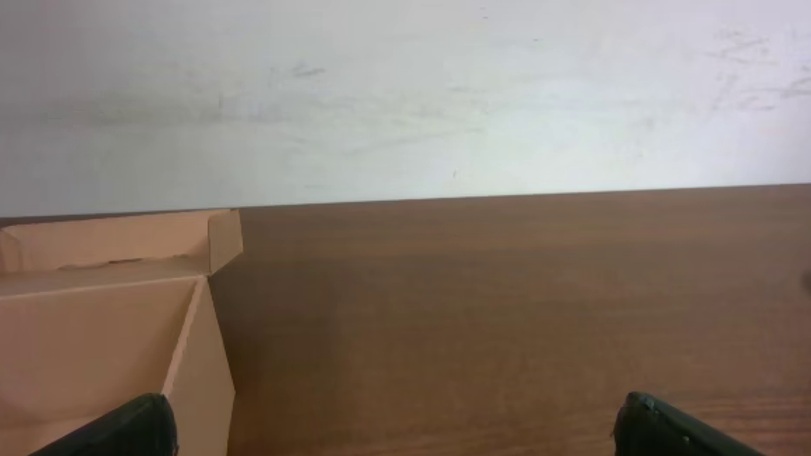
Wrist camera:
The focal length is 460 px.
Q1. how far ahead along the gripper direction is the cardboard box @ (84,330)
A1. about 15.8cm

Q2. Is the cardboard box @ (84,330) right of the gripper or left of it?
A2. left

